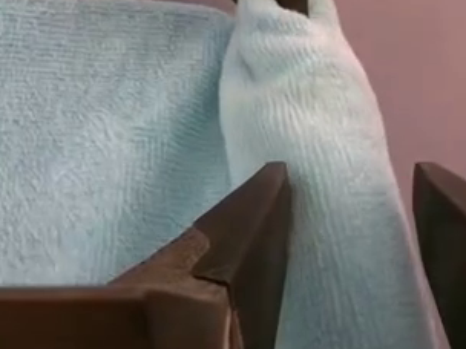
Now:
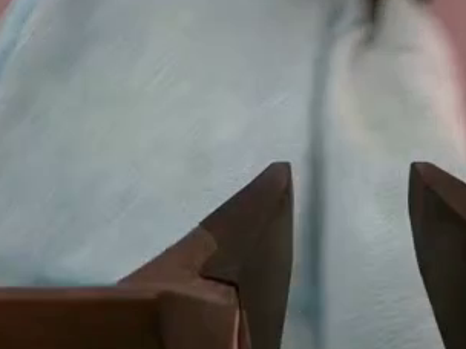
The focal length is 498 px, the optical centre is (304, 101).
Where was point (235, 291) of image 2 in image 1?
on the gripper
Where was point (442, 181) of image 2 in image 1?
on the gripper
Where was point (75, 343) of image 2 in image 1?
on the gripper
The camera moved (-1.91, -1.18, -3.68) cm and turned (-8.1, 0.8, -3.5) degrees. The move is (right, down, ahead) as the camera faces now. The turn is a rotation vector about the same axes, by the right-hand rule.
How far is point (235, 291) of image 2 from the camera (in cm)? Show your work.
Match in image 1: it moves with the camera, so can't triangulate
Depth by eye: about 5.8 cm
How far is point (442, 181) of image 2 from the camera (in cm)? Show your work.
Match in image 1: it moves with the camera, so can't triangulate
Depth by eye: about 9.4 cm
